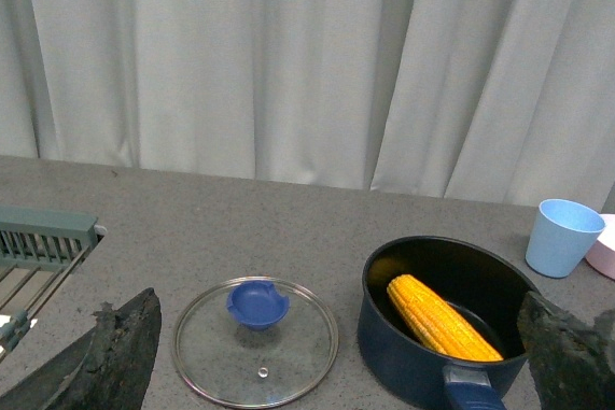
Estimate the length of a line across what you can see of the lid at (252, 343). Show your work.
Actual span ≈ 16.8 cm
Edge pixels: (171, 343), (338, 343)
Span in the image = 338 - 171 = 167 px
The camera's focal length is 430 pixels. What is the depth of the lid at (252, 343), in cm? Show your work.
Depth = focal length · actual span / span in the image = 430 · 16.8 / 167 = 43.3 cm
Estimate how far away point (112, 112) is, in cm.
70.8
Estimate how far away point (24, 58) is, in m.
0.69
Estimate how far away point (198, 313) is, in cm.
47.0
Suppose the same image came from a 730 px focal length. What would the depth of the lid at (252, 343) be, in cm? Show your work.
Depth = focal length · actual span / span in the image = 730 · 16.8 / 167 = 73.4 cm
